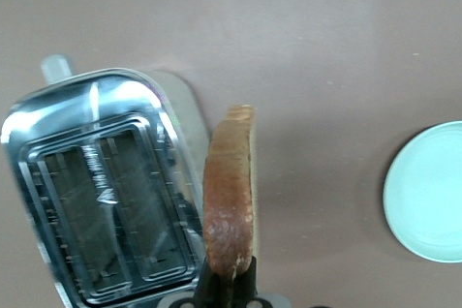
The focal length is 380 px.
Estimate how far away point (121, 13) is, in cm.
48.7
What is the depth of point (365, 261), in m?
0.541
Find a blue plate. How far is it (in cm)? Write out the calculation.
Pixel: (457, 189)
Edges: (457, 121), (457, 261)
Apparent size = 261 − 121 = 140 px
Real size ≈ 19.9 cm
Depth = focal length × real size / apparent size = 380 × 19.9 / 140 = 54.0 cm
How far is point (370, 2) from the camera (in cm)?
49.0
